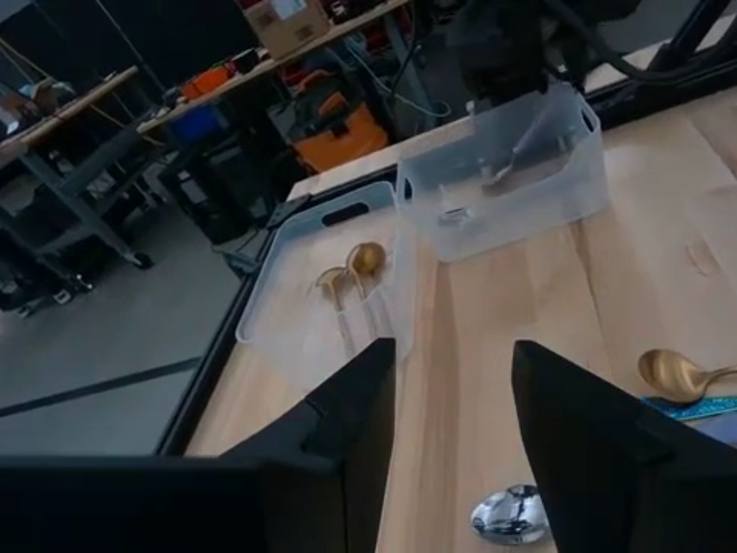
[request] Within the camera frame, is the gold spoon located at column 671, row 374 situated up or down from the silver spoon located at column 508, row 521?
a: up b: down
[reply] a: up
[request] Given the silver spoon located at column 508, row 521, is the gold spoon located at column 671, row 374 left or right of it in the image?
a: left b: right
[reply] b: right
